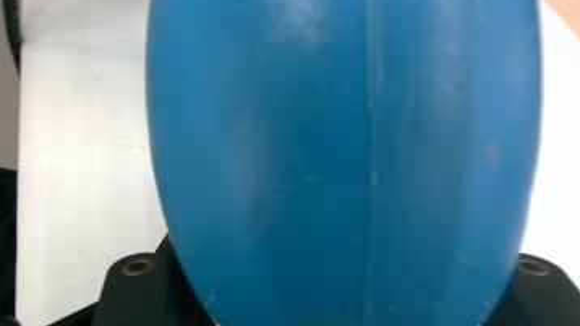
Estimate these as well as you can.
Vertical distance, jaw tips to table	5 inches
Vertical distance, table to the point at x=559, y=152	0 inches
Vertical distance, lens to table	9 inches
